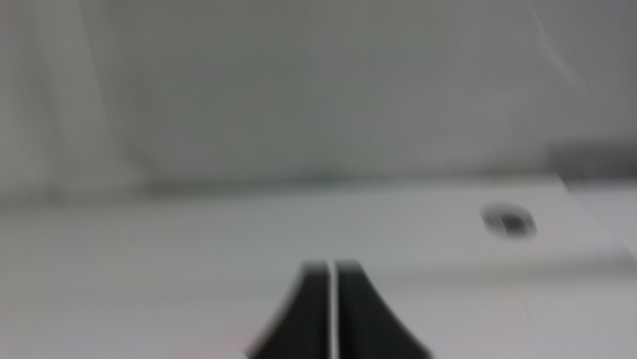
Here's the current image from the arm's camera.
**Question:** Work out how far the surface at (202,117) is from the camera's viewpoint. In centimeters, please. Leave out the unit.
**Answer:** 57.4

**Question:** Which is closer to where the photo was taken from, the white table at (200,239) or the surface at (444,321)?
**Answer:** surface at (444,321)

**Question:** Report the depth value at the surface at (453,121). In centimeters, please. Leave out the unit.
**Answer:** 58.9

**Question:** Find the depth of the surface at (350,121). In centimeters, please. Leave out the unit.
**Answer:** 58.1

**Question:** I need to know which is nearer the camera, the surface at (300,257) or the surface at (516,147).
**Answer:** surface at (300,257)

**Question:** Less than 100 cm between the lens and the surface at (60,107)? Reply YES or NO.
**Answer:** YES

